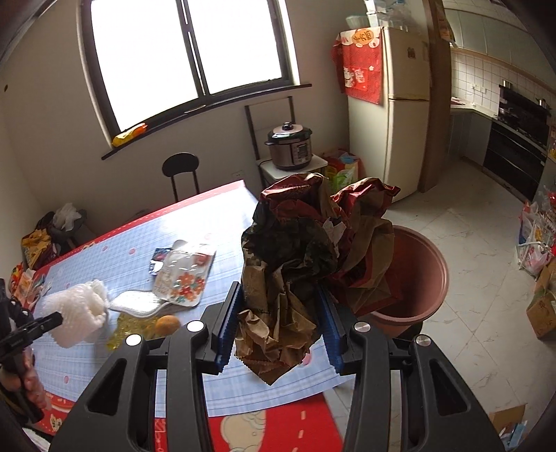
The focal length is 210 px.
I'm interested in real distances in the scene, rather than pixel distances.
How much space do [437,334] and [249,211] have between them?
3.688ft

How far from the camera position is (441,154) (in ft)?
4.71

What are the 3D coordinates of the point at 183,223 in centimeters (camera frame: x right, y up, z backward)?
(-27.6, 2.3, -59.4)

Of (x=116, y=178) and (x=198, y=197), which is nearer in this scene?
(x=198, y=197)

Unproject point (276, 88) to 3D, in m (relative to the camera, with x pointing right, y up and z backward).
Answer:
(0.001, 1.023, -1.288)

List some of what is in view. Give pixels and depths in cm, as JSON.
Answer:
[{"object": "pressure cooker", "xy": [289, 145], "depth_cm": 119.5}, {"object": "orange", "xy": [167, 325], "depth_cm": 30.7}, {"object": "terracotta-coloured bin", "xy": [427, 277], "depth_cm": 42.9}, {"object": "crumpled brown paper bag", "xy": [306, 264], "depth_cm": 10.6}, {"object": "refrigerator", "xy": [389, 114], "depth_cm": 108.9}]

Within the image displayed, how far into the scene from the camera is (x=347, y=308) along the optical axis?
3.50 inches

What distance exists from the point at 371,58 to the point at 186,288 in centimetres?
156.0

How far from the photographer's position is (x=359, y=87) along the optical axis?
118.4cm

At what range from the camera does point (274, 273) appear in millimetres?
106

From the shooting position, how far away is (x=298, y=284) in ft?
0.35

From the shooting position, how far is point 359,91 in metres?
1.20

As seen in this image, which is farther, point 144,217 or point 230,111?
point 230,111

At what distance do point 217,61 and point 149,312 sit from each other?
1.58 m

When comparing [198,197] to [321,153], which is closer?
[198,197]

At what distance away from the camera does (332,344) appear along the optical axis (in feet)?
0.24

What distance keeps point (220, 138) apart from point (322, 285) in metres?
1.48

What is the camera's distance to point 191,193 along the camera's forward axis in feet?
4.94
